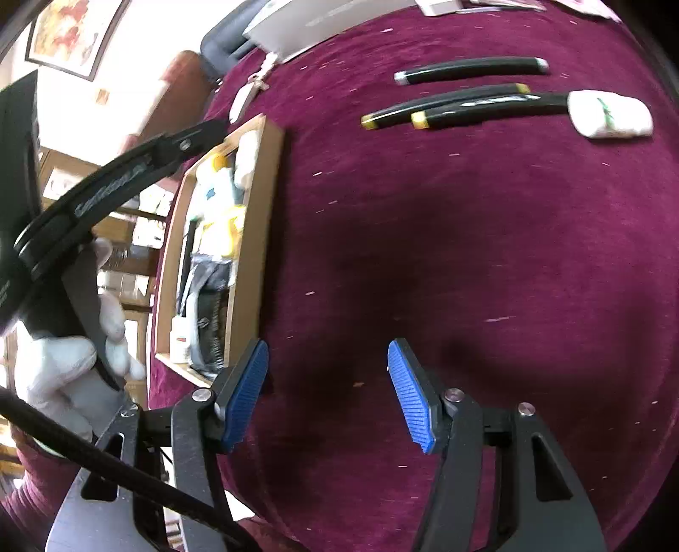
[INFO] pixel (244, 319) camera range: 19.7 centimeters
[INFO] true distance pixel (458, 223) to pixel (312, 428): 16.1 centimeters
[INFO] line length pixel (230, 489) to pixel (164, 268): 29.8 centimeters
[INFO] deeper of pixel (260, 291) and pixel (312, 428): Pixel (260, 291)
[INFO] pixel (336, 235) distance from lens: 17.9 centimeters
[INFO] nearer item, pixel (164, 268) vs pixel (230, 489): Pixel (230, 489)
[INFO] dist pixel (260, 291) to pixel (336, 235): 8.0 centimeters
